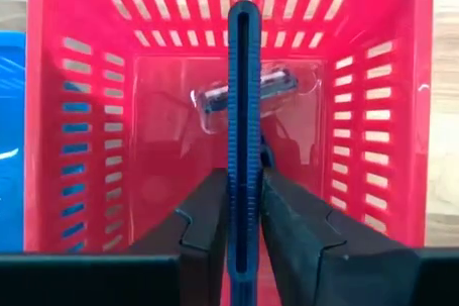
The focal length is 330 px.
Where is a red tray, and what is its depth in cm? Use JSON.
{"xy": [59, 101], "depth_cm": 10.4}
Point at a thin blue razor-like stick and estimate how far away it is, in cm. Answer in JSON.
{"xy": [243, 71], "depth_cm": 9.4}
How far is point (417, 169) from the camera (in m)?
0.088
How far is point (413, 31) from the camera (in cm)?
8.7
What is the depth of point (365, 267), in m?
0.045
